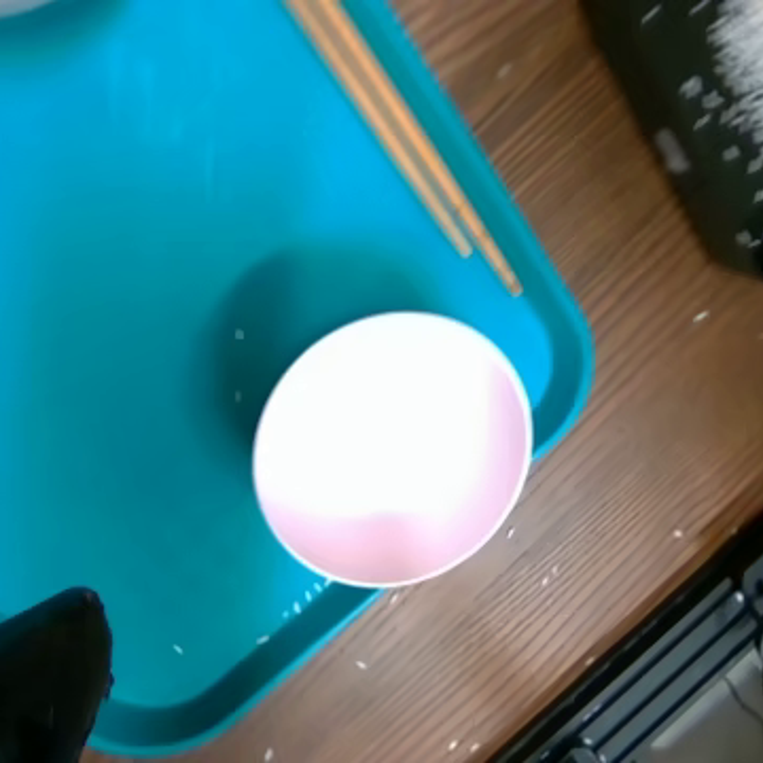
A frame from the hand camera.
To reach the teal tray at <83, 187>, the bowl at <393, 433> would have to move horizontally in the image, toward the left.
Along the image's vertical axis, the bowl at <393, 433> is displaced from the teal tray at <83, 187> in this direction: down.
